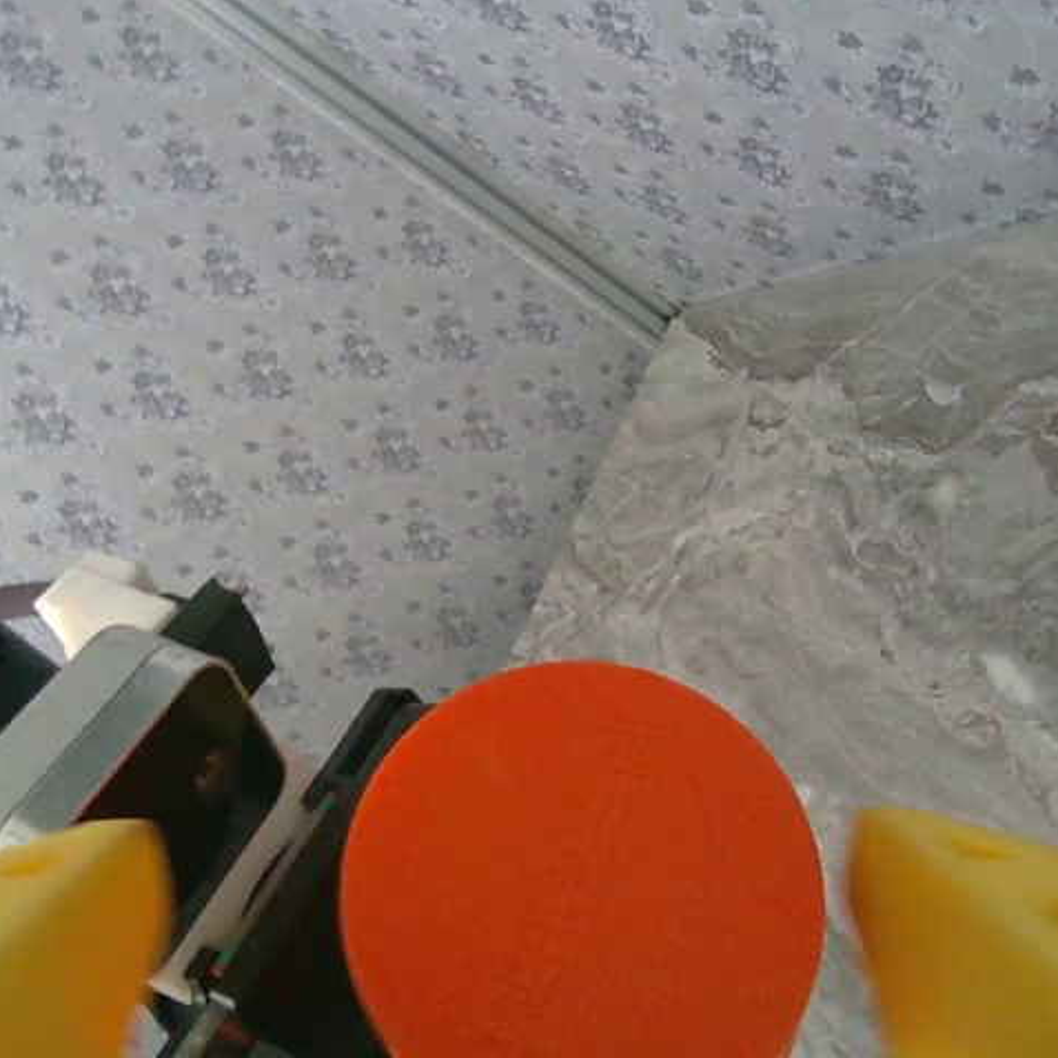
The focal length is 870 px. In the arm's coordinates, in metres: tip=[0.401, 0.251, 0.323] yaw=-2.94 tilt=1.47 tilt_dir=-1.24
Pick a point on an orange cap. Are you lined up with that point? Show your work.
Orange cap: at (582, 863)
Going straight down, the gripper lands at: (503, 854)
Offset right in the picture ≈ 0.007 m
Offset up in the picture ≈ -0.002 m
Picture right, in the arm's axes = (cos(yaw), sin(yaw)) = (cos(-2.94), sin(-2.94)) = (-0.980, -0.200)
Picture up, in the arm's axes = (-sin(yaw), cos(yaw)) = (0.200, -0.980)
Move = offset right × picture right + offset up × picture up = 0.007 × (-0.980, -0.200) + (-0.002) × (0.200, -0.980) = (-0.007, 0.001) m
New position = tip + move = (0.401, 0.251) + (-0.007, 0.001) = (0.394, 0.252) m
Length of the move = √((-0.007)² + 0.001²) = 0.007 m
Lined up (within 0.02 m)? 0.007 < 0.02, so yes
